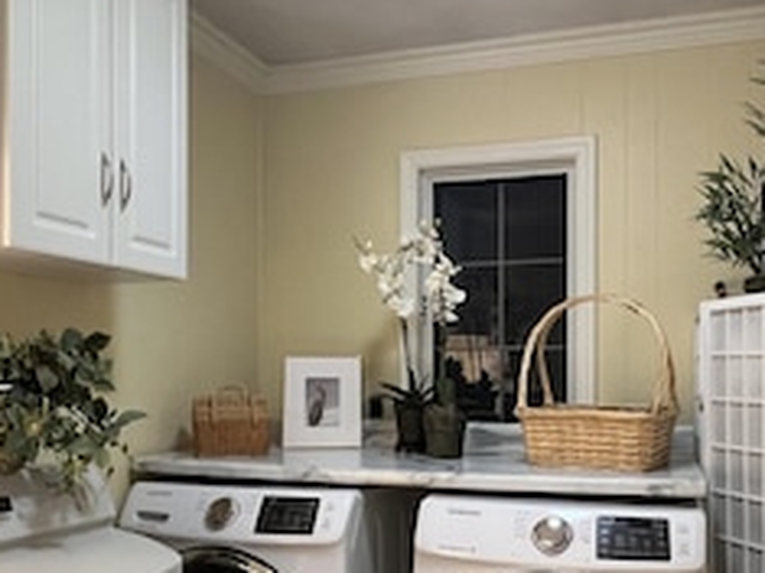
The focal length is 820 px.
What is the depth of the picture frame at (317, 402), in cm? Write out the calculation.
Edges: (319, 356), (319, 450)
Actual span ≈ 30.5 cm
Apparent span = 450 - 356 = 94 px
Distance from the camera = focal length · actual span / apparent span = 820 · 30.5 / 94 = 266.1 cm
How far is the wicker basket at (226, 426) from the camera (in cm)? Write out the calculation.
Edges: (189, 422), (271, 422)
Actual span ≈ 25.8 cm
Apparent span = 271 - 189 = 82 px
Distance from the camera = focal length · actual span / apparent span = 820 · 25.8 / 82 = 258.0 cm
